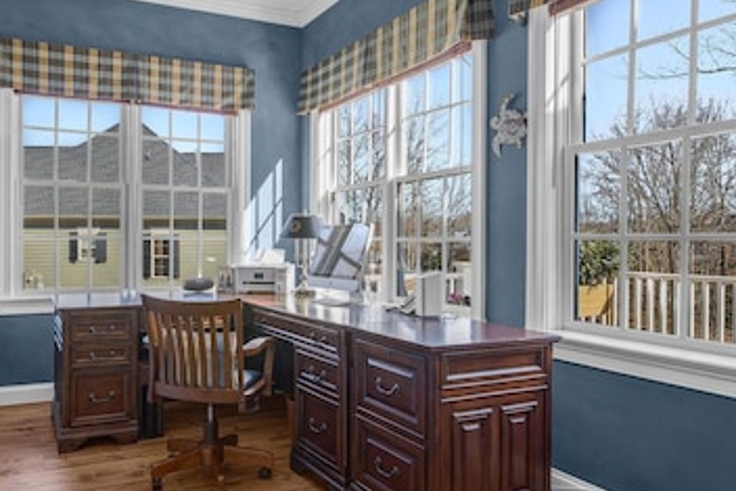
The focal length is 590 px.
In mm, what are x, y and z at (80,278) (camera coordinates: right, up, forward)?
(-2088, -244, 3986)

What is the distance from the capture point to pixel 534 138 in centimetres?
288

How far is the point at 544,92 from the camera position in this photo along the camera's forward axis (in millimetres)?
2860

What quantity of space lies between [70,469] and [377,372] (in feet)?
5.45

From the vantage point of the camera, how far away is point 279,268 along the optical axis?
12.5ft

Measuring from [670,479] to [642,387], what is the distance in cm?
33

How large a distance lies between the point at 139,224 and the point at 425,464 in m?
2.93

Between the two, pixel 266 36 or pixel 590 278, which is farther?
pixel 266 36

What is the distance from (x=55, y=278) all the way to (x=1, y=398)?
877 mm

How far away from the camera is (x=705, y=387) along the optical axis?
89.6 inches

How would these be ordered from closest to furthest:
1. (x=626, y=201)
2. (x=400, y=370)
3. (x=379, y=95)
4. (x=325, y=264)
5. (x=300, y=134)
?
(x=400, y=370)
(x=626, y=201)
(x=325, y=264)
(x=379, y=95)
(x=300, y=134)

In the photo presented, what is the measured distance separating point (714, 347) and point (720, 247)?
0.36m

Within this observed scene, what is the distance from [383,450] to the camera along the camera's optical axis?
234 centimetres

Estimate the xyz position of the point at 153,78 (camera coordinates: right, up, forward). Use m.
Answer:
(-1.57, 1.22, 4.10)

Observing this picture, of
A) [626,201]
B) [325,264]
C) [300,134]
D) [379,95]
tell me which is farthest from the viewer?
[300,134]

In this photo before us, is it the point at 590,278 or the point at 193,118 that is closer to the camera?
the point at 590,278

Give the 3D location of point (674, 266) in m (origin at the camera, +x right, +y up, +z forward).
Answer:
(1.13, -0.08, 2.54)

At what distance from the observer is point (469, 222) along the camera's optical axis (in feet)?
11.0

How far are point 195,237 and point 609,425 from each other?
3043 mm

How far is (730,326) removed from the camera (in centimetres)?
239

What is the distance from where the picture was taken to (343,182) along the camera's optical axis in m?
4.49

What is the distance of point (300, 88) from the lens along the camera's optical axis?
4798 mm

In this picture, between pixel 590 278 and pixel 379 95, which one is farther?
pixel 379 95
